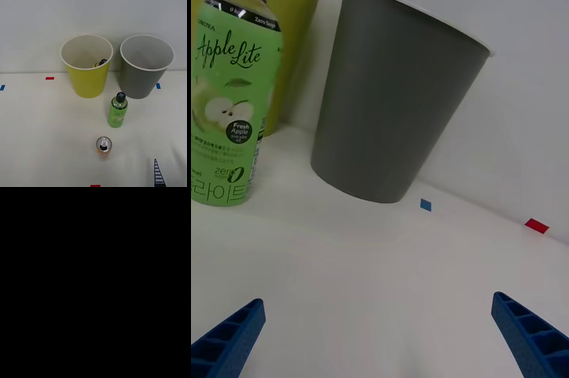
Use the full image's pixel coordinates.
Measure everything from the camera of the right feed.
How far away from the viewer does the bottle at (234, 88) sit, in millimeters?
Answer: 246 millimeters.
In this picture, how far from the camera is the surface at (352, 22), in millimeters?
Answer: 354 millimeters.
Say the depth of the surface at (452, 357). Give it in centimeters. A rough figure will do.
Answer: 24 centimeters.
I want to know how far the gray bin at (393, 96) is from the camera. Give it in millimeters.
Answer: 362 millimeters.
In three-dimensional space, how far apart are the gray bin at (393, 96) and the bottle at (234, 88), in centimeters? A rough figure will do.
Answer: 18 centimeters.
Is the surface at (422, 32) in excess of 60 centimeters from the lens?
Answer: No.
